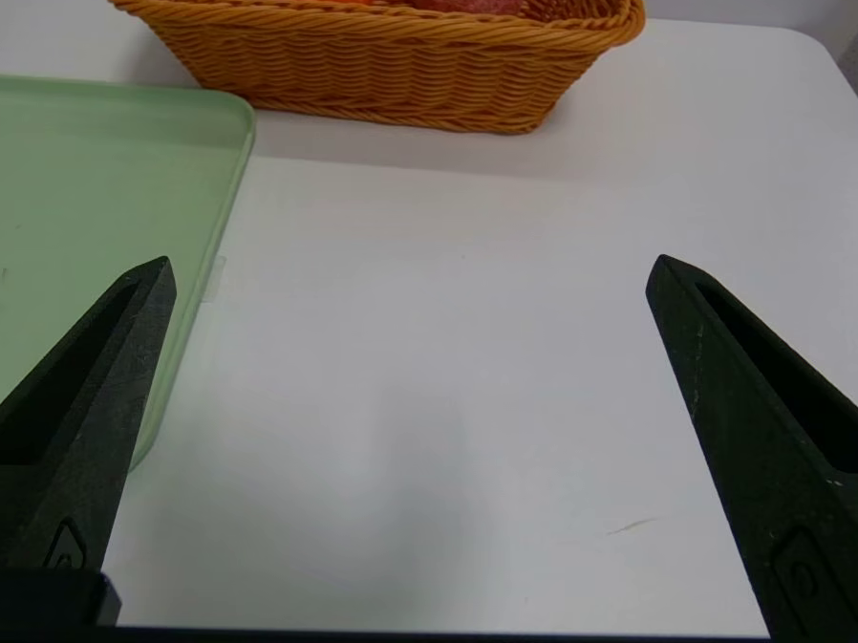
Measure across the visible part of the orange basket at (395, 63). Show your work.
Physical span ≈ 25.1 cm
Edge pixels: (165, 43), (622, 43)
Span in the image = 622 - 165 = 457 px
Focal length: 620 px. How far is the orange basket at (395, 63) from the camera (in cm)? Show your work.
Distance from the camera = focal length · physical span / span in the image = 620 · 25.1 / 457 = 34.1 cm
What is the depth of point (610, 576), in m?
0.23
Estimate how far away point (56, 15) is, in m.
0.49
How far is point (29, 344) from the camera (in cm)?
29.0
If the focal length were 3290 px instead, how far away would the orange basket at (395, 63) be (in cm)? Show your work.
Distance from the camera = focal length · physical span / span in the image = 3290 · 25.1 / 457 = 180.7 cm
